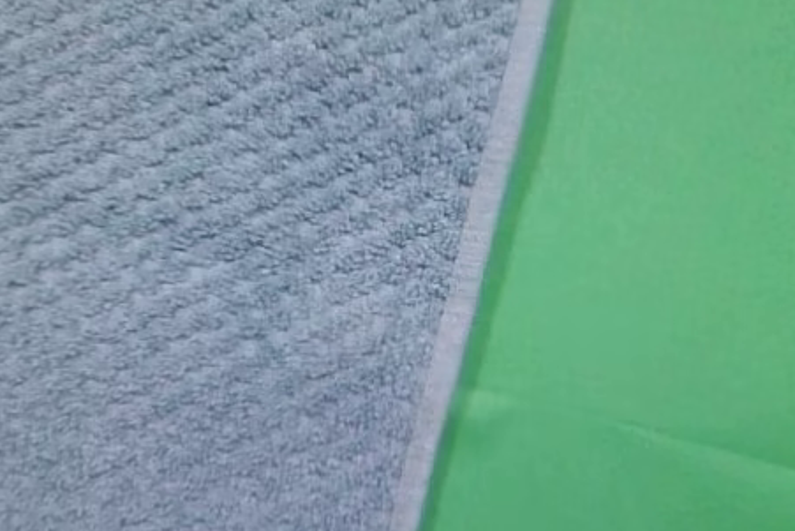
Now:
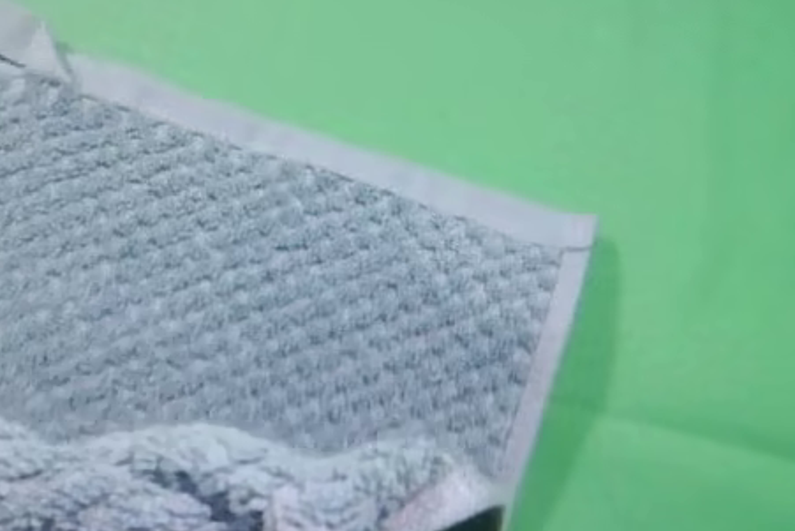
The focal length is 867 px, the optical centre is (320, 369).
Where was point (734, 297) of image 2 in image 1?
out of view
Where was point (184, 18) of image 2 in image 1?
out of view
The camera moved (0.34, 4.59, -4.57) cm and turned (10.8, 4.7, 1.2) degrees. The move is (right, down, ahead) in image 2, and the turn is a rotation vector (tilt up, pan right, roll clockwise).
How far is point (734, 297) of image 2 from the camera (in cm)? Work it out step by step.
In image 1: out of view, so can't triangulate
Depth ~ 26.8 cm
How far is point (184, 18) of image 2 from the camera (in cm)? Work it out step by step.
In image 1: out of view, so can't triangulate
Depth ~ 28.0 cm
